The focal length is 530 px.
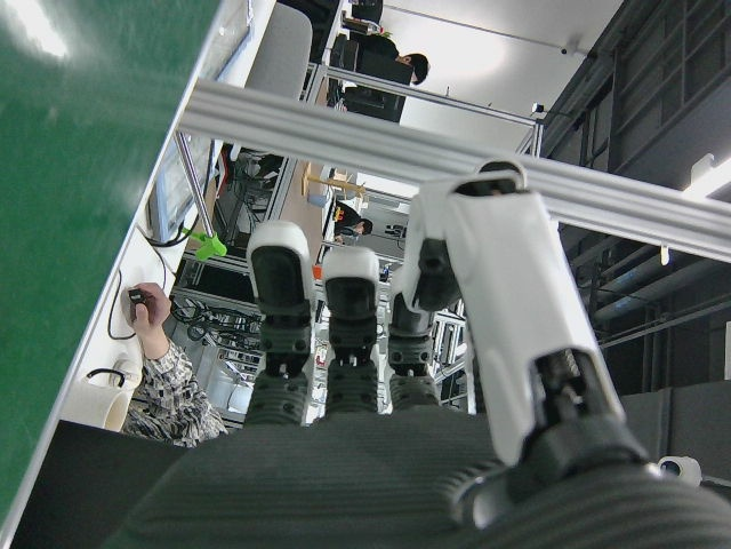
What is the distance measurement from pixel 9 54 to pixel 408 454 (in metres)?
0.215

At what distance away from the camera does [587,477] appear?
91 mm

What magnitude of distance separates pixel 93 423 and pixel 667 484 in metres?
0.903

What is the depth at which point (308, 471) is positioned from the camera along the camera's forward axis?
0.114 metres

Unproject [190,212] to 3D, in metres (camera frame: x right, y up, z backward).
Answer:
(-0.397, 0.148, -1.190)

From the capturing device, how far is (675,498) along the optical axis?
3.36 inches

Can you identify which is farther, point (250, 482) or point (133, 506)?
point (133, 506)

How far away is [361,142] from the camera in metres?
0.603

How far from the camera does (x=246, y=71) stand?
4.812ft

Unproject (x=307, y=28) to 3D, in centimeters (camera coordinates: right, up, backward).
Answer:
(-18.2, 76.5, -162.1)

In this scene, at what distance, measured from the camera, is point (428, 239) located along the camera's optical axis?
5.91 inches

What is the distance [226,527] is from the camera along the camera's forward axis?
11.6 cm

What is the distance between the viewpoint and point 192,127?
1.978 feet

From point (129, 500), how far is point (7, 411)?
42.0cm

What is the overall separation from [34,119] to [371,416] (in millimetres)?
201

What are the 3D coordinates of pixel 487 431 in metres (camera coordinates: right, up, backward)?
(0.029, -0.037, -0.127)

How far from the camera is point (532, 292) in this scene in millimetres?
117

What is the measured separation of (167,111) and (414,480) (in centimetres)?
32.1

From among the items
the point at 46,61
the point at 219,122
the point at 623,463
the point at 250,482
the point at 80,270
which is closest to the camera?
the point at 623,463

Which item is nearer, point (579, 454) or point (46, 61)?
point (579, 454)

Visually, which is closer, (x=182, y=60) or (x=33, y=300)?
(x=33, y=300)

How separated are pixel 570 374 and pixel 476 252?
0.036 meters

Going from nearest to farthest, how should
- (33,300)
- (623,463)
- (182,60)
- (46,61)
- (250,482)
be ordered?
(623,463) → (250,482) → (46,61) → (33,300) → (182,60)
